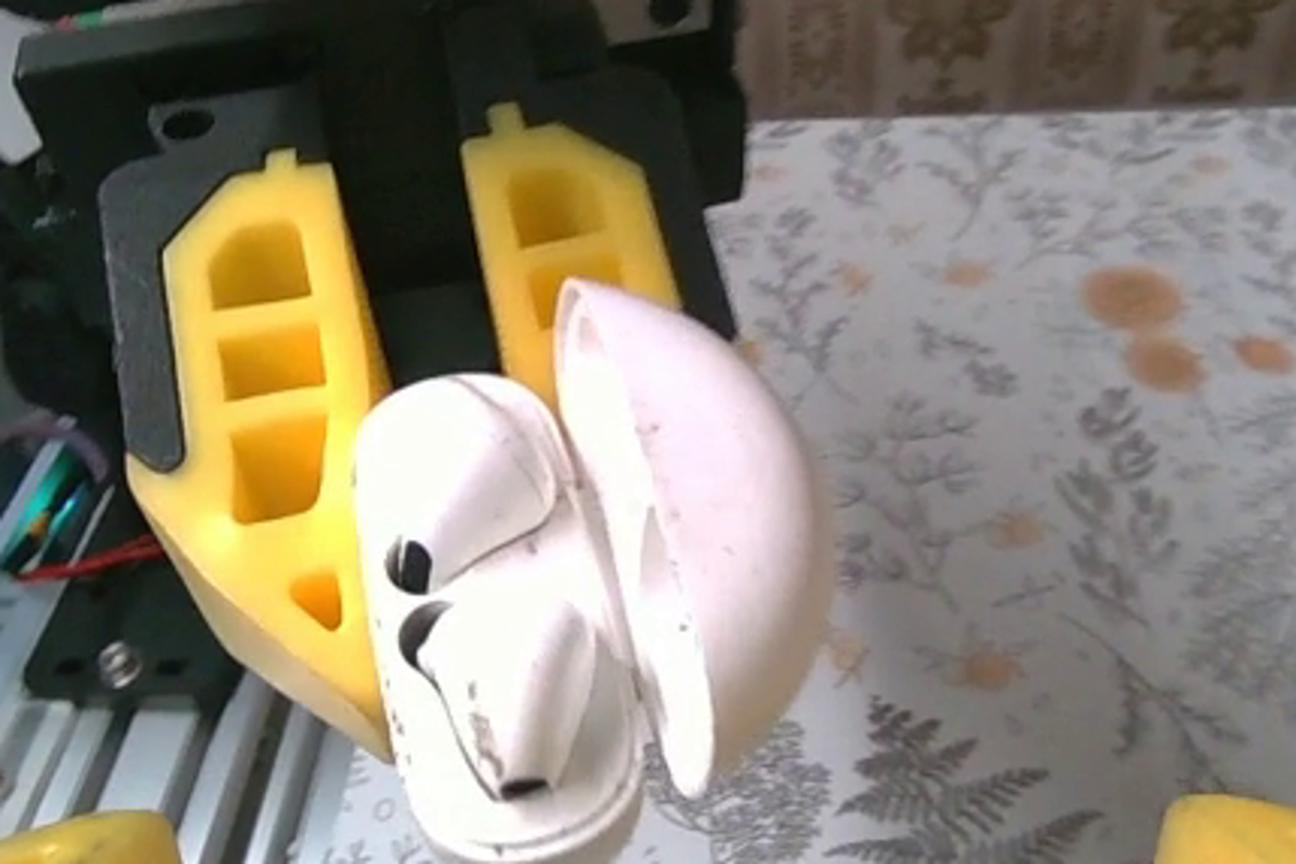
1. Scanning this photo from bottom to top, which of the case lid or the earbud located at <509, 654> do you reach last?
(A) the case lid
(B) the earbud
A
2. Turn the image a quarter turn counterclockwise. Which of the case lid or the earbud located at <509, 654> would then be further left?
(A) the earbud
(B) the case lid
B
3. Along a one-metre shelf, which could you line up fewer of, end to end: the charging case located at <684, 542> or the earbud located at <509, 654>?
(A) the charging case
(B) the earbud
A
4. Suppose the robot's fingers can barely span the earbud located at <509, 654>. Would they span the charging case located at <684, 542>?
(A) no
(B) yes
A
